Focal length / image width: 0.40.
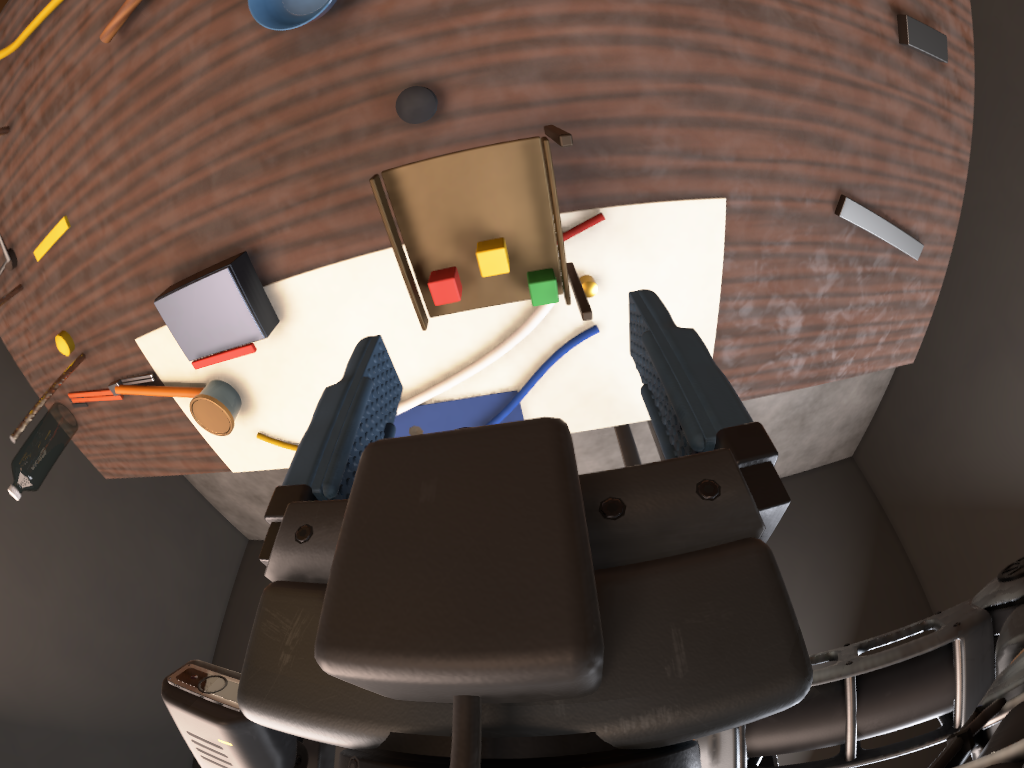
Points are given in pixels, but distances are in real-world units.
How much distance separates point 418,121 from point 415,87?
3.9 cm

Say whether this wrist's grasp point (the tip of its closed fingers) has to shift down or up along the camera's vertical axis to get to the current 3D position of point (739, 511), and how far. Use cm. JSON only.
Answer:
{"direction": "down", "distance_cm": 3.8}

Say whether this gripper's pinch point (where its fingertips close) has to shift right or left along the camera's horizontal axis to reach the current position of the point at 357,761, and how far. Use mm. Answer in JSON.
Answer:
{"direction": "left", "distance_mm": 20}

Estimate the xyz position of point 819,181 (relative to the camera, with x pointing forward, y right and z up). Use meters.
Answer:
(0.412, 0.433, 0.285)

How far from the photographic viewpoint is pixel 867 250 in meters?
0.471

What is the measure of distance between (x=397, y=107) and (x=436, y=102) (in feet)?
0.139

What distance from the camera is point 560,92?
0.369m

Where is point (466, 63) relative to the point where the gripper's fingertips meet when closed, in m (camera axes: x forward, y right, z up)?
(0.188, -0.047, 0.329)

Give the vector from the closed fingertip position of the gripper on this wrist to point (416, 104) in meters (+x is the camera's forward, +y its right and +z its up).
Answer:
(0.195, -0.098, 0.277)

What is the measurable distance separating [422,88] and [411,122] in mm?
40

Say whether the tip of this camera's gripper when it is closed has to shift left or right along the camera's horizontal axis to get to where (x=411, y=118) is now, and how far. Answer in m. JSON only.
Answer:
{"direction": "left", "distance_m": 0.105}

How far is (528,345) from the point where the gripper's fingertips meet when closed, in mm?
428

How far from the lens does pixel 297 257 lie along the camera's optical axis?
1.579ft

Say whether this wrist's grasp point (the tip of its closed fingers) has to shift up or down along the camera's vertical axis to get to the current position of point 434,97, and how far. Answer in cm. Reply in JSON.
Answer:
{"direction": "up", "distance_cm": 28.8}

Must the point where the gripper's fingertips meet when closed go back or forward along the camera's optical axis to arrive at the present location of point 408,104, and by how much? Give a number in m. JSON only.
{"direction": "forward", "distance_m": 0.194}

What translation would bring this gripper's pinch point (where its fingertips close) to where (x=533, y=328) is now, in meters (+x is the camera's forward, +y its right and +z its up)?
(0.392, 0.031, 0.059)

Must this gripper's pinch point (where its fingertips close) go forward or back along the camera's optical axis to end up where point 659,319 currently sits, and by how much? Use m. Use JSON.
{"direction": "back", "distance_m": 0.032}

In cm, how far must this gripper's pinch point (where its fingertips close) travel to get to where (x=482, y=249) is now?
21.4

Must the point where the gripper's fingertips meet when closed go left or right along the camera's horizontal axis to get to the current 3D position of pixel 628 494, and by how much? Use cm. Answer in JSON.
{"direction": "right", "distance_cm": 2.2}

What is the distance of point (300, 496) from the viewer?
92 millimetres
